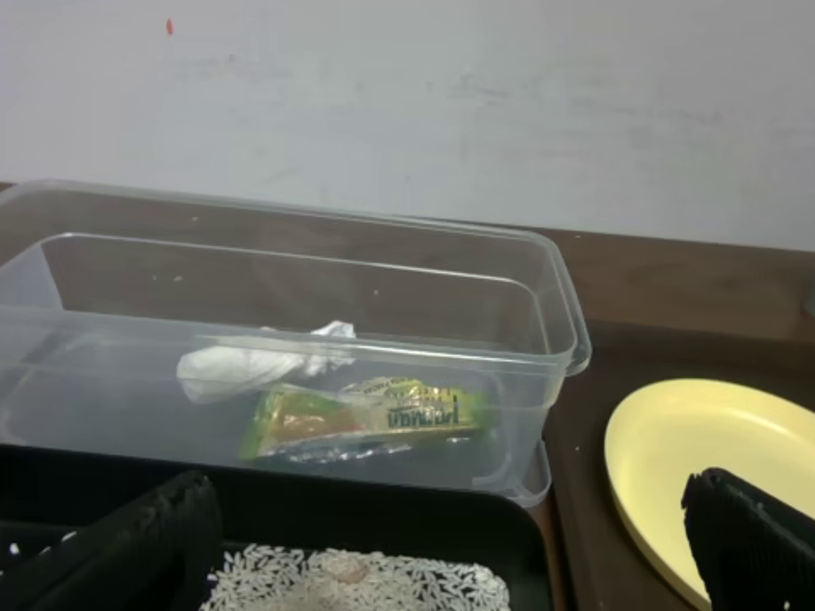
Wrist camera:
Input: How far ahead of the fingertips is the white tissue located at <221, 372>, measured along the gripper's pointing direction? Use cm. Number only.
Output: 13.9
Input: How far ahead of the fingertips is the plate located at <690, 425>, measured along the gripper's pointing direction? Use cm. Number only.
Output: 21.8
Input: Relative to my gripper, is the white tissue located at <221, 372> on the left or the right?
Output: left
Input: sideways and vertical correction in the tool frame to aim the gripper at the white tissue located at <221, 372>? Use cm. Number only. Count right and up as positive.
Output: -10.3, -6.4
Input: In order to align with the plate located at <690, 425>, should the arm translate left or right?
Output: right
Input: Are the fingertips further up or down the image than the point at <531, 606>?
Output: up
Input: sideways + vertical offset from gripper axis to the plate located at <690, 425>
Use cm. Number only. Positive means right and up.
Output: 15.6, -15.6
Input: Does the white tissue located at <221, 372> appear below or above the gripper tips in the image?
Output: above
